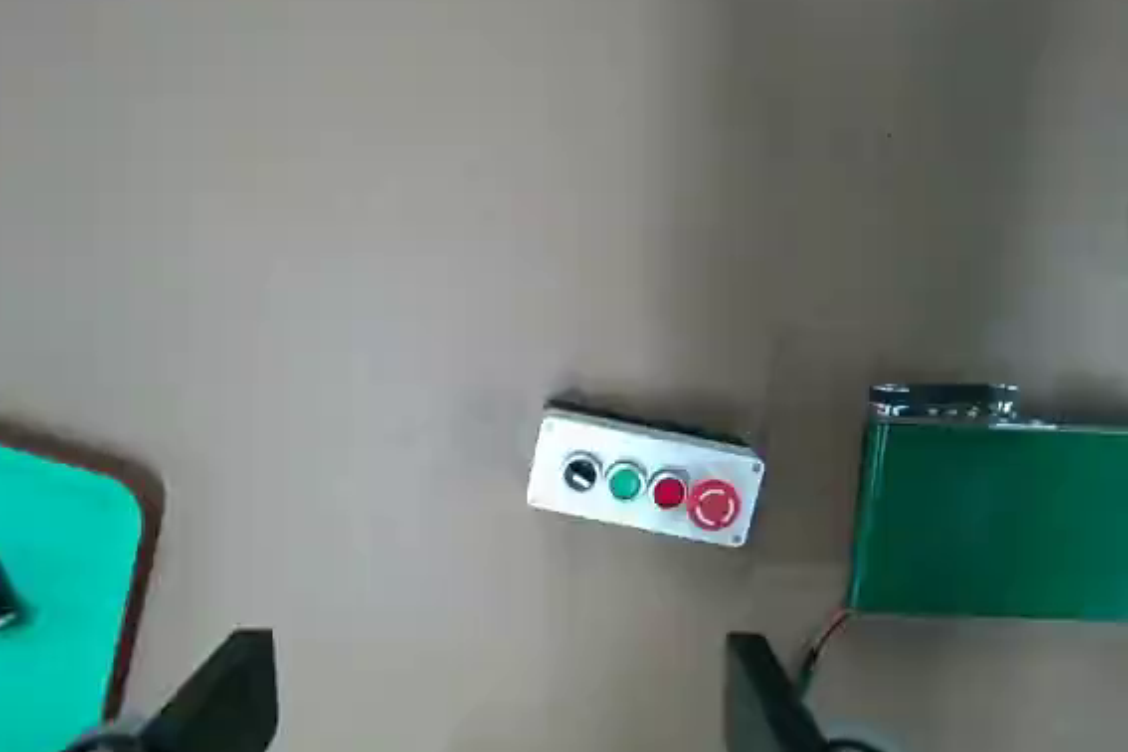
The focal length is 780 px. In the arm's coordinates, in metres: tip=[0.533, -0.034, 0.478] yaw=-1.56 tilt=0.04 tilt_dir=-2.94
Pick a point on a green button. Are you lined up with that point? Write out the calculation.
Green button: at (625, 482)
Where the gripper would land: (542, 362)
Error right in the image ≈ 0.062 m
Error up in the image ≈ -0.081 m
Image right, in the arm's axes = (cos(yaw), sin(yaw)) = (cos(-1.56), sin(-1.56)) = (0.011, -1.000)
Image up, in the arm's axes = (-sin(yaw), cos(yaw)) = (1.000, 0.011)
Move = error right · image right + error up · image up = 0.062 · (0.011, -1.000) + (-0.081) · (1.000, 0.011) = (-0.080, -0.063) m
New position = tip + move = (0.533, -0.034) + (-0.080, -0.063) = (0.453, -0.097) m
Distance to move = √((-0.080)² + (-0.063)²) = 0.102 m
Lined up (within 0.02 m)? 0.102 ≥ 0.02, so no
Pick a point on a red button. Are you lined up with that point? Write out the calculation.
Red button: at (713, 502)
Where the gripper would land: (542, 362)
Error right in the image ≈ 0.125 m
Error up in the image ≈ -0.092 m
Image right, in the arm's axes = (cos(yaw), sin(yaw)) = (cos(-1.56), sin(-1.56)) = (0.011, -1.000)
Image up, in the arm's axes = (-sin(yaw), cos(yaw)) = (1.000, 0.011)
Move = error right · image right + error up · image up = 0.125 · (0.011, -1.000) + (-0.092) · (1.000, 0.011) = (-0.091, -0.126) m
New position = tip + move = (0.533, -0.034) + (-0.091, -0.126) = (0.442, -0.160) m
Distance to move = √((-0.091)² + (-0.126)²) = 0.155 m
Lined up (within 0.02 m)? 0.155 ≥ 0.02, so no
